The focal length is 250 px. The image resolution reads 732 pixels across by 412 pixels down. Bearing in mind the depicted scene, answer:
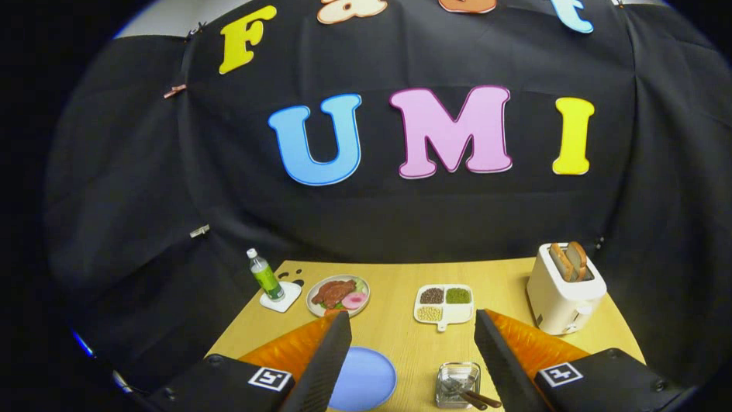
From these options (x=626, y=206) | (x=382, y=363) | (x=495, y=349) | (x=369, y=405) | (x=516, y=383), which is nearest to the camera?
(x=516, y=383)

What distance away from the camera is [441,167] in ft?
2.386

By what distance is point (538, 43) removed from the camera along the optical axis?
486 millimetres

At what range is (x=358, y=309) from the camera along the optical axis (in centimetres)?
63.9

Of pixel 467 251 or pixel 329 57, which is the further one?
pixel 467 251

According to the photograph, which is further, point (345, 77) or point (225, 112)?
point (225, 112)

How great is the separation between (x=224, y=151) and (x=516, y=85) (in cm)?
105.4

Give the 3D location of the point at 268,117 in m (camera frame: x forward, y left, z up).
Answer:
(0.789, 0.348, 0.347)

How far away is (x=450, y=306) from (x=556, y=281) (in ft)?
0.939

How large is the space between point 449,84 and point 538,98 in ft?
0.913

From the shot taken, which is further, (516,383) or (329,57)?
(329,57)

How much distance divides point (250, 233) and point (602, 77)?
1.524 meters

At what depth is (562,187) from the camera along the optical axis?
0.649 meters

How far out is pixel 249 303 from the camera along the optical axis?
29.52 inches

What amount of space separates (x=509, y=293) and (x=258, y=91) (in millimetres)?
1099

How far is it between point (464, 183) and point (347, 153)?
0.377 meters

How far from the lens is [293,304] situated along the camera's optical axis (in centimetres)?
72.2

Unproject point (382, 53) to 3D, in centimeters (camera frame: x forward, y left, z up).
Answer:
(62.8, -2.4, 51.8)

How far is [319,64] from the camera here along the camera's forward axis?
26.83 inches

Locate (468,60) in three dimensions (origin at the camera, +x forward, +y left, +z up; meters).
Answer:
(0.577, -0.269, 0.493)

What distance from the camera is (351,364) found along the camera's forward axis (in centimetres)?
46.3

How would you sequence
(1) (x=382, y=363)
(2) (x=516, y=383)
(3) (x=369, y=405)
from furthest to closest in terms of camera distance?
(1) (x=382, y=363) > (3) (x=369, y=405) > (2) (x=516, y=383)

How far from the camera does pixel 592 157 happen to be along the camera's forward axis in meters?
0.578
